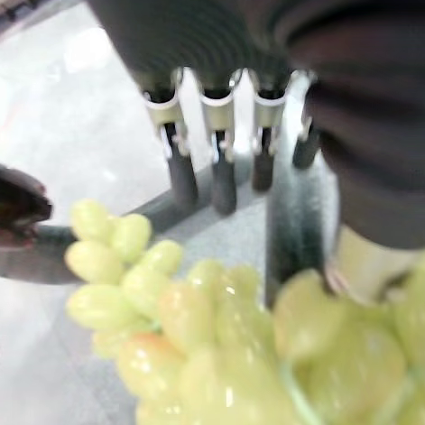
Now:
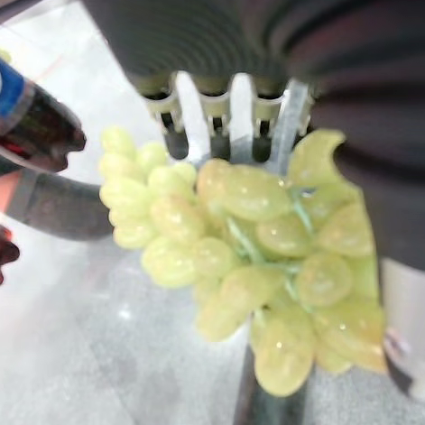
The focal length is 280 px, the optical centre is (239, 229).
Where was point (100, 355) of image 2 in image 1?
[107, 402]
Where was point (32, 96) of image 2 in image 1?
out of view
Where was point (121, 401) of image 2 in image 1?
out of view
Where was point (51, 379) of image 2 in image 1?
out of view
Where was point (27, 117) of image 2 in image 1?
out of view
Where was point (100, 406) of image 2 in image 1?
out of view
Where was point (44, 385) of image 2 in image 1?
out of view
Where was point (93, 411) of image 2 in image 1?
out of view
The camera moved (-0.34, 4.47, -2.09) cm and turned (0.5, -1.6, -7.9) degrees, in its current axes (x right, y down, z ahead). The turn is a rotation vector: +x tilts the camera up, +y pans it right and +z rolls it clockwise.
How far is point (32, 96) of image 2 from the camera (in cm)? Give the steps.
In image 1: out of view, so can't triangulate
Depth: about 22.1 cm
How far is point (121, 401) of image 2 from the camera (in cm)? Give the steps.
In image 1: out of view, so can't triangulate
Depth: about 52.3 cm
